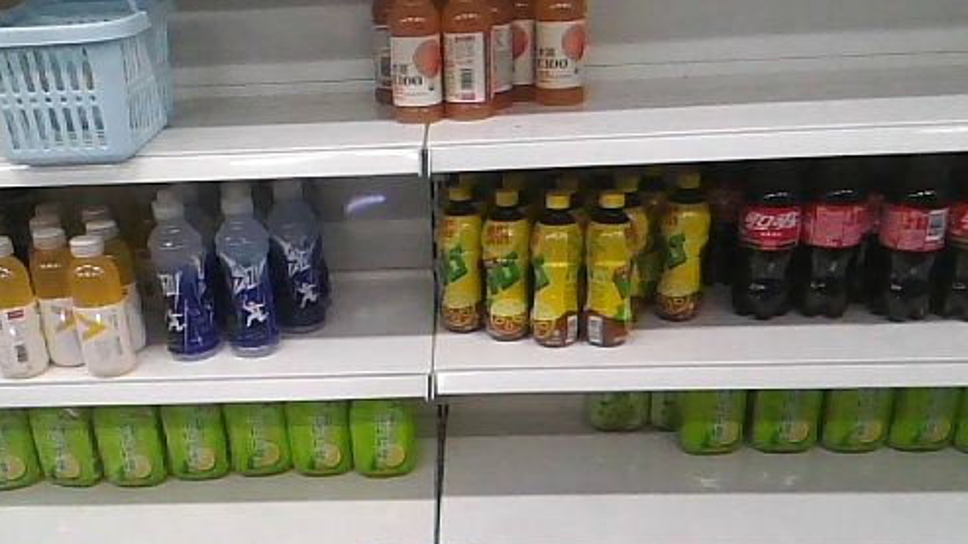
In this image, the depth of the yellow-labelled tea bottles seen at [566, 262] is roughly 4 ft.
Along the camera's viewing axis, the coke seen at [912, 232] is 4 ft out.
